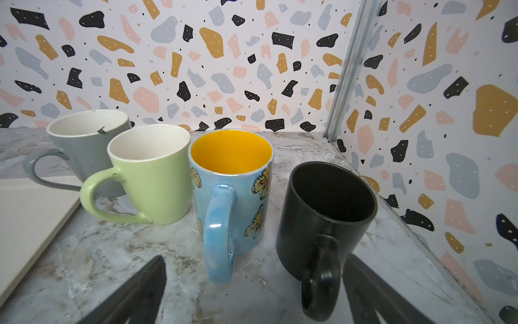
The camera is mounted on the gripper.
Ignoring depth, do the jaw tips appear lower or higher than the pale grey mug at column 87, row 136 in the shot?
In the shot, the jaw tips appear lower than the pale grey mug at column 87, row 136.
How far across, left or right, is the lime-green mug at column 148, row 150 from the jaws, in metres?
Approximately 0.136 m to the left.
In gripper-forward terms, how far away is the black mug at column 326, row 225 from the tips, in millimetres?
45 mm along the approach axis.
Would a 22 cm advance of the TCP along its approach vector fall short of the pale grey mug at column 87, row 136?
No.
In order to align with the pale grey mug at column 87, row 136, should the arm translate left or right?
Looks like left.
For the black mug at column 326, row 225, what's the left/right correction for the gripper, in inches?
From here, 2.2 in to the right.
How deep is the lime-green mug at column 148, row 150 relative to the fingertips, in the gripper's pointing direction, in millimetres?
146 mm in the pointing direction.
